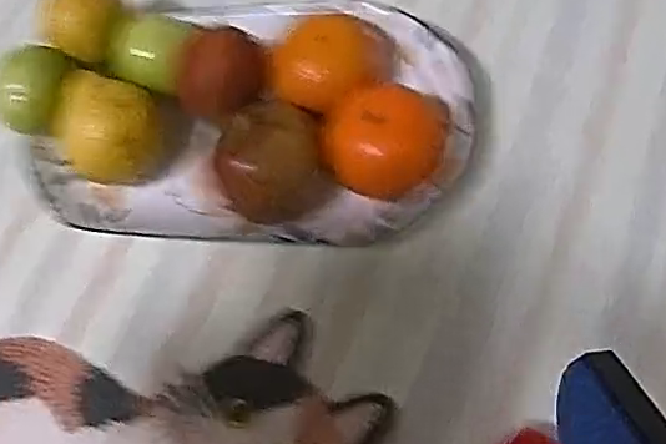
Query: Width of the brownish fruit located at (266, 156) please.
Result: 5.4 cm
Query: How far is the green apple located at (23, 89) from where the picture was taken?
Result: 43.6 cm
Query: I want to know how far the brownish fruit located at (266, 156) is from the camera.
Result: 38.4 cm
